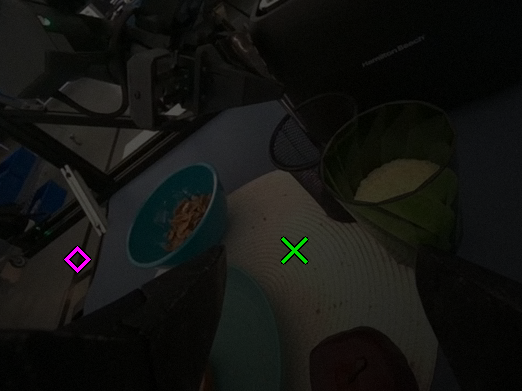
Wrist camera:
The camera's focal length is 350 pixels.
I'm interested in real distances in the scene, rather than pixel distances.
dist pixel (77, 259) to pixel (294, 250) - 298.2 cm
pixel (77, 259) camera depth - 291.1 cm
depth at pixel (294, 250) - 37.1 cm
